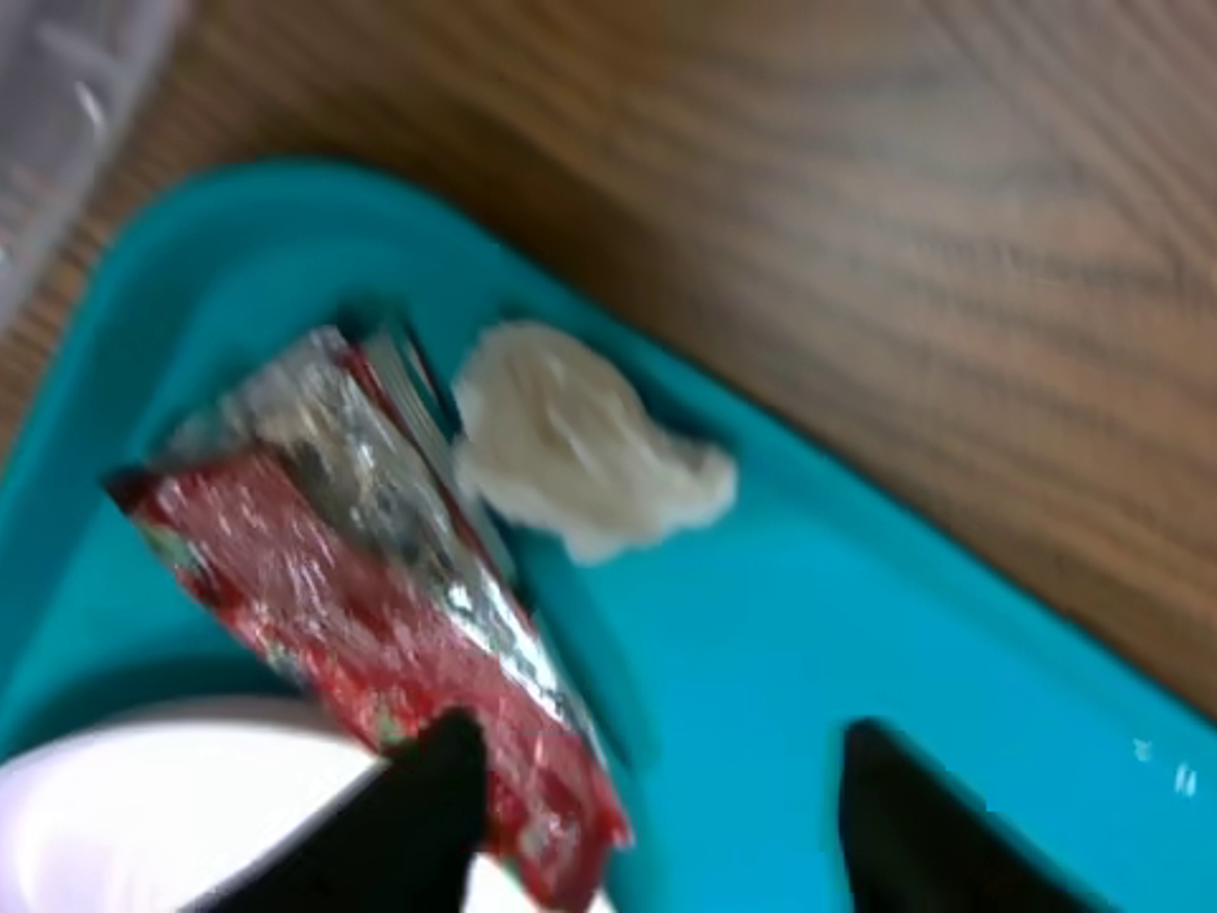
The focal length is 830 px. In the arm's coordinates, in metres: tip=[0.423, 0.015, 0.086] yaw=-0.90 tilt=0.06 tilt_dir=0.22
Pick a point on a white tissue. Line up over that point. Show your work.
White tissue: at (569, 457)
Where the gripper would land: (651, 508)
Gap right in the picture ≈ -0.015 m
Gap up in the picture ≈ 0.010 m
Picture right, in the arm's axes = (cos(yaw), sin(yaw)) = (cos(-0.90), sin(-0.90)) = (0.622, -0.783)
Picture up, in the arm's axes = (-sin(yaw), cos(yaw)) = (0.783, 0.622)
Move = gap right * picture right + gap up * picture up = -0.015 * (0.622, -0.783) + 0.010 * (0.783, 0.622) = (-0.001, 0.018) m
Target = tip + move = (0.423, 0.015) + (-0.001, 0.018) = (0.422, 0.033) m
Length of the move = sqrt((-0.001)^2 + 0.018^2) = 0.018 m
Lined up already (within 0.02 m)? 0.018 < 0.02, so yes
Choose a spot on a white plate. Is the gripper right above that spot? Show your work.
White plate: at (135, 812)
Where the gripper would land: (651, 508)
Gap right in the picture ≈ -0.131 m
Gap up in the picture ≈ -0.096 m
Picture right, in the arm's axes = (cos(yaw), sin(yaw)) = (cos(-0.90), sin(-0.90)) = (0.622, -0.783)
Picture up, in the arm's axes = (-sin(yaw), cos(yaw)) = (0.783, 0.622)
Move = gap right * picture right + gap up * picture up = -0.131 * (0.622, -0.783) + (-0.096) * (0.783, 0.622) = (-0.157, 0.043) m
Target = tip + move = (0.423, 0.015) + (-0.157, 0.043) = (0.266, 0.058) m
Length of the move = sqrt((-0.157)^2 + 0.043^2) = 0.163 m
Lined up (within 0.02 m)? 0.163 >= 0.02, so no
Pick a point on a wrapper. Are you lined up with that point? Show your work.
Wrapper: at (310, 528)
Where the gripper would land: (651, 508)
Gap right in the picture ≈ -0.063 m
Gap up in the picture ≈ -0.004 m
Picture right, in the arm's axes = (cos(yaw), sin(yaw)) = (cos(-0.90), sin(-0.90)) = (0.622, -0.783)
Picture up, in the arm's axes = (-sin(yaw), cos(yaw)) = (0.783, 0.622)
Move = gap right * picture right + gap up * picture up = -0.063 * (0.622, -0.783) + (-0.004) * (0.783, 0.622) = (-0.042, 0.047) m
Target = tip + move = (0.423, 0.015) + (-0.042, 0.047) = (0.381, 0.062) m
Length of the move = sqrt((-0.042)^2 + 0.047^2) = 0.063 m
Lined up (within 0.02 m)? 0.063 >= 0.02, so no
